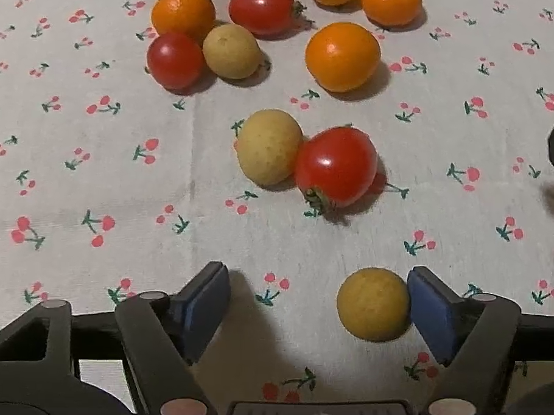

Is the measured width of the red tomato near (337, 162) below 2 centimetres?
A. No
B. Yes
A
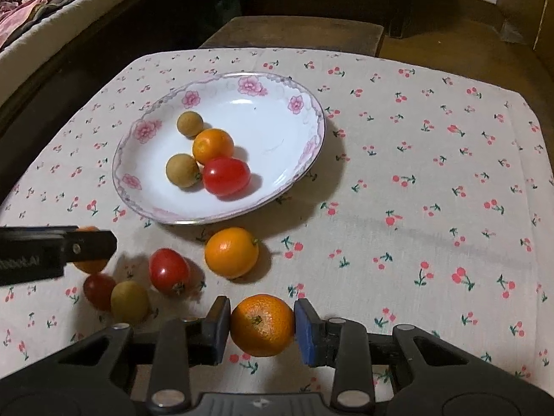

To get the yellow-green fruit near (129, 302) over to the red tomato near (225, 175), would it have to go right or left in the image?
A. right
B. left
A
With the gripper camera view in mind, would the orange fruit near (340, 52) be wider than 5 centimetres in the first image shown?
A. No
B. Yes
A
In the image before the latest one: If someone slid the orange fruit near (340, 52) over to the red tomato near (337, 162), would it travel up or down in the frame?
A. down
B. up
A
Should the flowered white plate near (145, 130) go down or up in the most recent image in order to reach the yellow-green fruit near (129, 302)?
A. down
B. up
A
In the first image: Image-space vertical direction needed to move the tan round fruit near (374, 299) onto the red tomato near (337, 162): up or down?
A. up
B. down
A
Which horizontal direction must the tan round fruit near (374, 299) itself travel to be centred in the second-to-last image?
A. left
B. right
A
